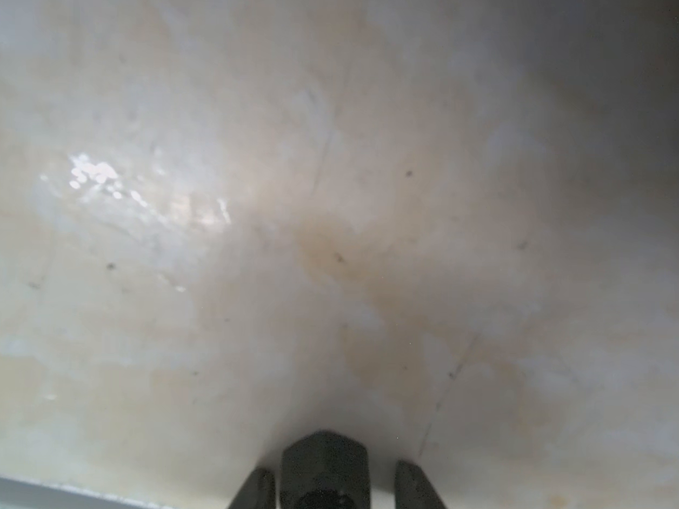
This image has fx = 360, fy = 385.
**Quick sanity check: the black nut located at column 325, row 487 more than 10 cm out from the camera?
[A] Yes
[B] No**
[B] No

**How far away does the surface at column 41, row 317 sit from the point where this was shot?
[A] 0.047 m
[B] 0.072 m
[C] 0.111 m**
[B] 0.072 m

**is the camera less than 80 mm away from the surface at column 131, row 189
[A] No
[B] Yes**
[B] Yes

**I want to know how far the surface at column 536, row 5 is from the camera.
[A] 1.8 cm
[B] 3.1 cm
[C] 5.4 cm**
[C] 5.4 cm

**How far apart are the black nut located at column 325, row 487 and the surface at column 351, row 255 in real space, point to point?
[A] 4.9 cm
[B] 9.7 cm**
[A] 4.9 cm

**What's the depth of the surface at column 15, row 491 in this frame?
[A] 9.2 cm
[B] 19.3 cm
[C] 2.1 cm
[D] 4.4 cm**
[A] 9.2 cm

